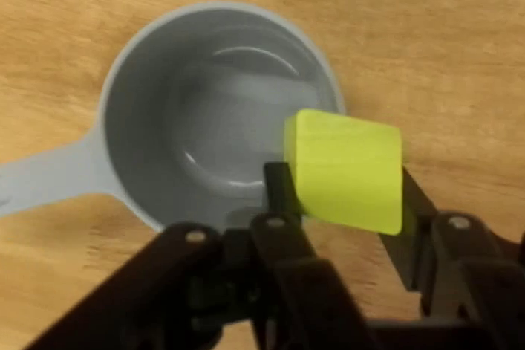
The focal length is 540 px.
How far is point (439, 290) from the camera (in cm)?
11.9
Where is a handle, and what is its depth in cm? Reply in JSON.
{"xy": [9, 189], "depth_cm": 20.1}
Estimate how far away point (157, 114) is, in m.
0.234
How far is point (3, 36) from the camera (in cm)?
25.8
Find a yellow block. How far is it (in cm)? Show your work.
Pixel: (347, 171)
Endpoints: (334, 223), (355, 118)
Apparent size = √((355 − 334)² + (223 − 118)²) = 107 px
Actual size ≈ 3.2 cm
Depth = focal length × actual size / apparent size = 540 × 3.2 / 107 = 16.1 cm
